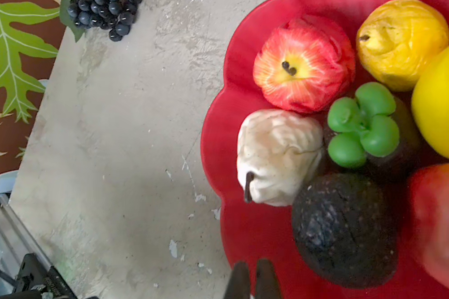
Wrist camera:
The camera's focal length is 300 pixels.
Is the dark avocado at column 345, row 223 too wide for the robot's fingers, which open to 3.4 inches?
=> no
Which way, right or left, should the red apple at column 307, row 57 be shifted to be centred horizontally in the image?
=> left
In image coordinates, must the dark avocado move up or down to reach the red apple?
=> up
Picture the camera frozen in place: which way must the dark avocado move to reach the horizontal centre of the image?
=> left
